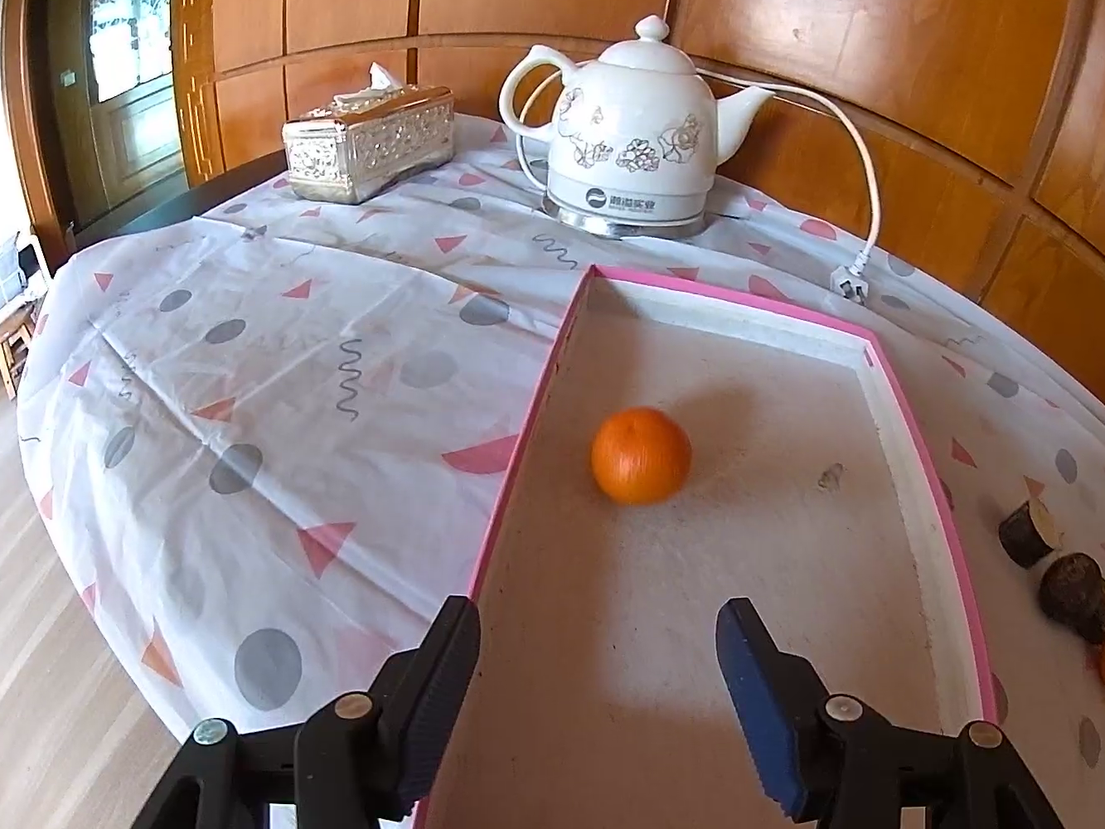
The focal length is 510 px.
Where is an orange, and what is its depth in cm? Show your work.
Position in the image: (641, 457)
Endpoints: (588, 456), (692, 456)
Size in pixels = 692 − 588 = 104 px
Physical size ≈ 4.0 cm
Depth = focal length × physical size / size in pixels = 510 × 4.0 / 104 = 19.6 cm
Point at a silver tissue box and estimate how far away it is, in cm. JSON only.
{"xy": [368, 144], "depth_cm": 38.5}
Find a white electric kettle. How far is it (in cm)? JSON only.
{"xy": [634, 133], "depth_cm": 32.5}
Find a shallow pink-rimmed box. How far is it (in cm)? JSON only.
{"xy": [856, 572], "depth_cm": 19.8}
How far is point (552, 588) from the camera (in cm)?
17.8
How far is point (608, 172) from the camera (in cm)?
35.0
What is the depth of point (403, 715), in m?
0.071
